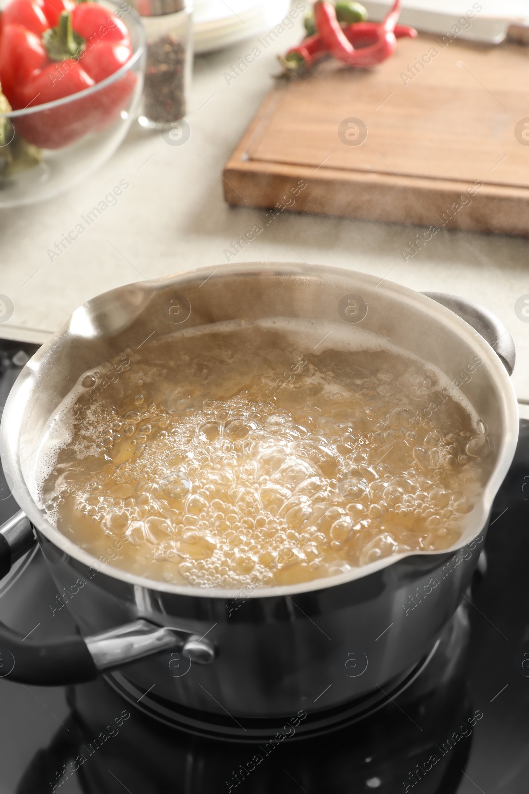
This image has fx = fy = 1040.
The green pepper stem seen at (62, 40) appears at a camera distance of 26in.
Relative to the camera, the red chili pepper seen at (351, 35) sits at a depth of 30in.
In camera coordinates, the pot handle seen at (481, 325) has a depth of 19in.
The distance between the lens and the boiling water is 19in.
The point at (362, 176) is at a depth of 25in.
